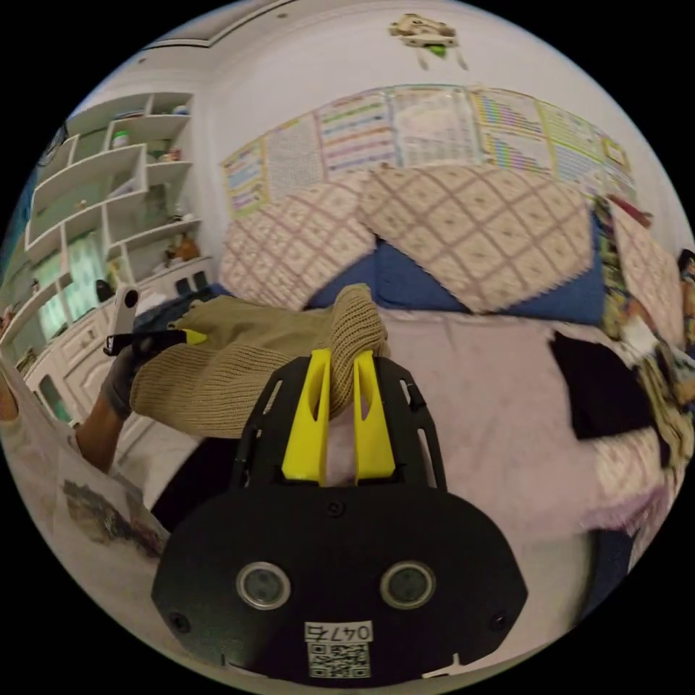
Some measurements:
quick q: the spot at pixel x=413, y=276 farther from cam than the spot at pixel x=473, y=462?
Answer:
Yes
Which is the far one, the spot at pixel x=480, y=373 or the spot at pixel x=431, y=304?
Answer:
The spot at pixel x=431, y=304
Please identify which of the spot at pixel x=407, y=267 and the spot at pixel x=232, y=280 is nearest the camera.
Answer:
The spot at pixel x=407, y=267
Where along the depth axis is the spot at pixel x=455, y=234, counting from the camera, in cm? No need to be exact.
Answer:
63 cm
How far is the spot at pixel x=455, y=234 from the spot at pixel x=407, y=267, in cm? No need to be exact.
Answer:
23 cm
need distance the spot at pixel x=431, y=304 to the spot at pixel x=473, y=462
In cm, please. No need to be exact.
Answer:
62 cm
